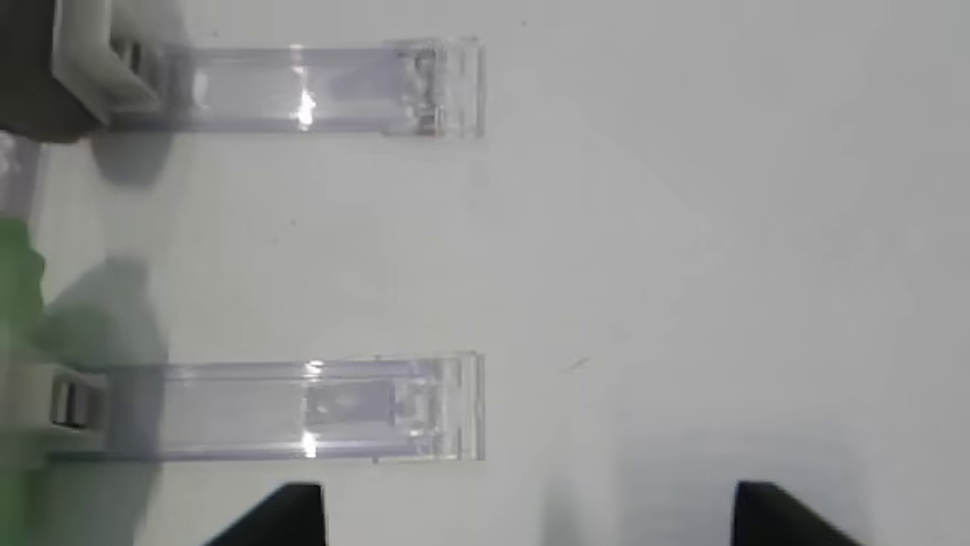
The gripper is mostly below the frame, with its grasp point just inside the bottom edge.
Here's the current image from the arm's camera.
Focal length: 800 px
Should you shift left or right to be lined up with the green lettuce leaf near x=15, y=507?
Left
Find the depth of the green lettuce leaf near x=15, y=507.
About 25.3 centimetres
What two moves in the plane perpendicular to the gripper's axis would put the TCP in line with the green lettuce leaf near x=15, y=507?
16.0 centimetres to the left / 6.5 centimetres down
